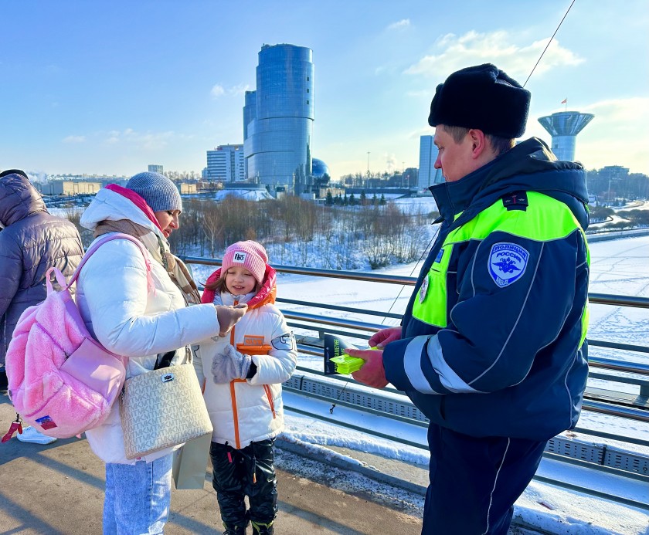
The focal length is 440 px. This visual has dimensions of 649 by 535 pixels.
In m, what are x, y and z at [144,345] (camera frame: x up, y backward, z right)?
(-0.28, -1.56, -0.63)

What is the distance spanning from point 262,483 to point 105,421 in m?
0.87

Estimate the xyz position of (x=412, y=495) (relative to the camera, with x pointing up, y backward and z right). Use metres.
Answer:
(-1.36, -2.62, 0.53)

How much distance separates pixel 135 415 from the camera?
1.62 meters

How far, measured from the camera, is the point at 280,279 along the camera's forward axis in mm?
25453

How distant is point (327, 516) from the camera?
97.7 inches

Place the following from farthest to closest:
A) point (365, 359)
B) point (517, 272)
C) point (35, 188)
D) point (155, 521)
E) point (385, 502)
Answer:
1. point (35, 188)
2. point (385, 502)
3. point (155, 521)
4. point (365, 359)
5. point (517, 272)

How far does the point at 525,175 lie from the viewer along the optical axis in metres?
1.29

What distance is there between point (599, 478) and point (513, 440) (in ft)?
8.26

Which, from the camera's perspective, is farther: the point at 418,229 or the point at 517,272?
the point at 418,229

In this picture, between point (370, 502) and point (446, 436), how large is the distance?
4.62 ft

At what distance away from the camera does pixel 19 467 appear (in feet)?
9.81

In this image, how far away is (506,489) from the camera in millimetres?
1415

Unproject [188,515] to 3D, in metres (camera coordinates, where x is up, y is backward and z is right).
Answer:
(-1.41, -2.52, -0.78)

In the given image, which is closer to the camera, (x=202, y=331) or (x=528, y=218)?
(x=528, y=218)

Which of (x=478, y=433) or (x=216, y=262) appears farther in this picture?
(x=216, y=262)

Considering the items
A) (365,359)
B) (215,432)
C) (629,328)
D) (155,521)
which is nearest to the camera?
(365,359)

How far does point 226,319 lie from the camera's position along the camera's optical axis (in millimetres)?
1791

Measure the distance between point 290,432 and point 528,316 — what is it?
2.44 metres

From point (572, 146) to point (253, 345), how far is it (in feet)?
9.53

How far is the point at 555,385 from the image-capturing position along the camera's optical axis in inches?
51.4

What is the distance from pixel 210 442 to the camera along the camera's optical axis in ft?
7.08

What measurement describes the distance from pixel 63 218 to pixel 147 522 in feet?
8.73
